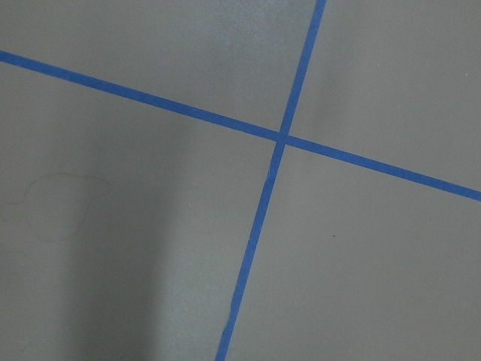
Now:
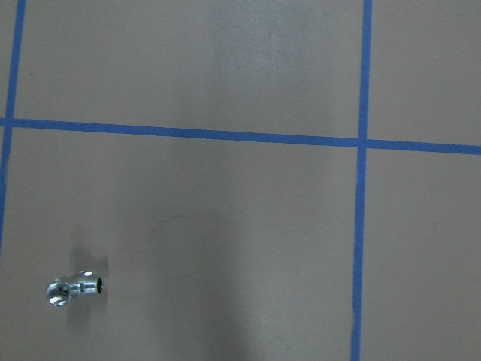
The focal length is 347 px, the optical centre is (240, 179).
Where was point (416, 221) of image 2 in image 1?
[317, 231]
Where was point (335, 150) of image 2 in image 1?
[252, 139]
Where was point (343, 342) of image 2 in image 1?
[214, 340]
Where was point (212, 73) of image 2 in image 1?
[136, 21]
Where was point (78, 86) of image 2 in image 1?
out of view
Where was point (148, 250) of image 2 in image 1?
[21, 204]
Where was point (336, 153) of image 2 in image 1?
[252, 142]
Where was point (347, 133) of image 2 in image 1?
[269, 124]
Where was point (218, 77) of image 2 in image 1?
[142, 28]
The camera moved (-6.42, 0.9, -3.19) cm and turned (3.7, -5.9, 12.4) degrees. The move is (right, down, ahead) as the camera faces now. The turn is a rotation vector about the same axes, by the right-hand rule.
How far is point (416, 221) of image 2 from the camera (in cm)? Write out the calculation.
Same point in image 1: (317, 231)
Lens distortion: small
With the camera's turn undone = (317, 231) rotated by (-3.7, 5.9, -12.4) degrees = (369, 233)
Parallax in x = 369 - 416 = -47 px
Pixels from centre = 369 - 240 = 129 px
Depth = (focal length * move right - pixels from centre * move ahead) / parallax = (347 * (-6.42) - 129 * (-3.19)) / (-47) = (-2227.74 - (-411.51)) / (-47) = -1816.23 / (-47) = 38.6 cm
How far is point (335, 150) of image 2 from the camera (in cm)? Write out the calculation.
Same point in image 1: (252, 139)
Lens distortion: small
With the camera's turn undone = (252, 139) rotated by (-3.7, 5.9, -12.4) degrees = (281, 156)
Parallax in x = 281 - 335 = -54 px
Pixels from centre = 281 - 240 = 41 px
Depth = (focal length * move right - pixels from centre * move ahead) / parallax = (347 * (-6.42) - 41 * (-3.19)) / (-54) = (-2227.74 - (-130.79)) / (-54) = -2096.95 / (-54) = 38.8 cm
